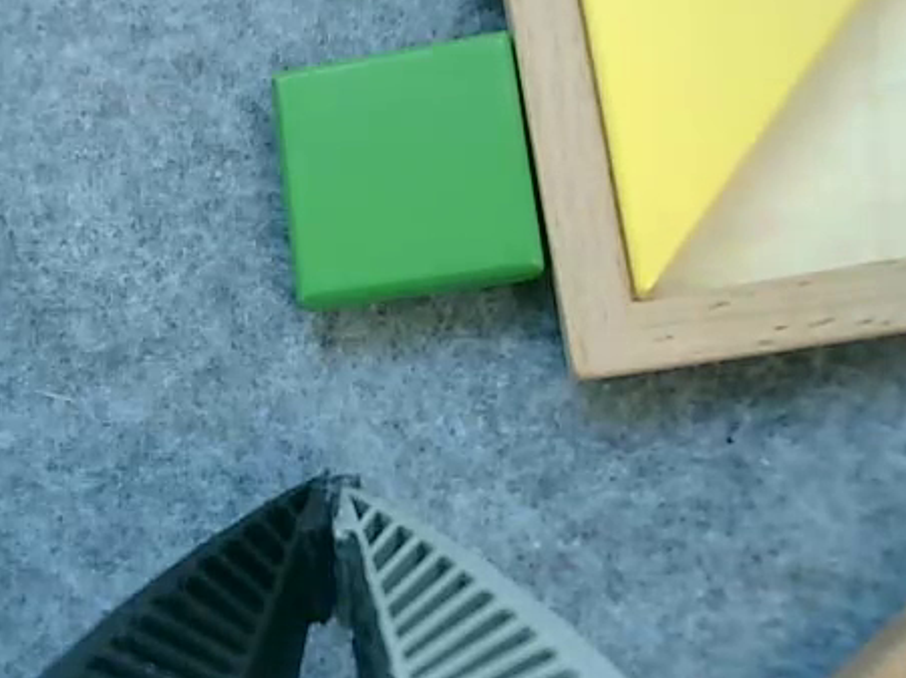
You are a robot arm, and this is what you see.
Prompt: Can you estimate how wide the green square at (x=409, y=174) actually is?
Response: Maybe 0.034 meters.

Prompt: Guess how far the green square at (x=409, y=174) is from the lens.
Response: Its depth is about 0.123 meters.

